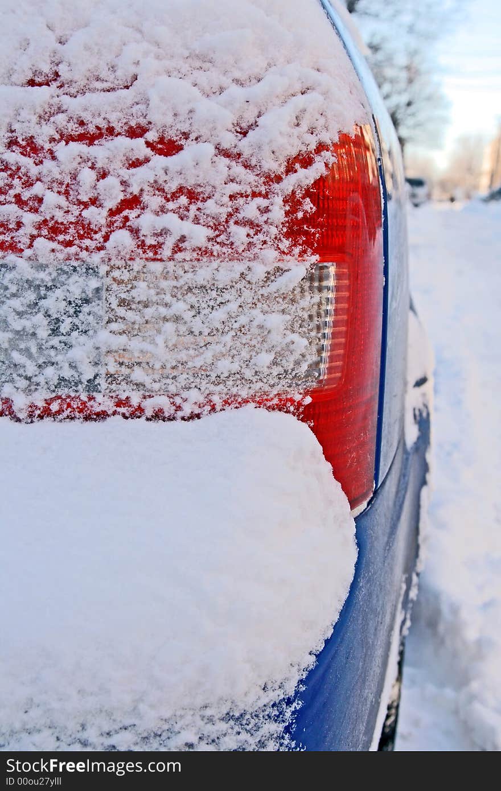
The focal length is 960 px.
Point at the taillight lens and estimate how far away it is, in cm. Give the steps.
Pixel: (351, 313)
Endpoints: (351, 503), (358, 130)
Apparent size = √((358 − 351)² + (503 − 130)²) = 373 px
True size ≈ 19.0 cm
Depth = focal length × true size ÷ apparent size = 960 × 19.0 ÷ 373 = 48.9 cm
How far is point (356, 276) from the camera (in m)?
0.485
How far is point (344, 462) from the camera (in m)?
0.491
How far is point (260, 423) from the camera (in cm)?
46.3
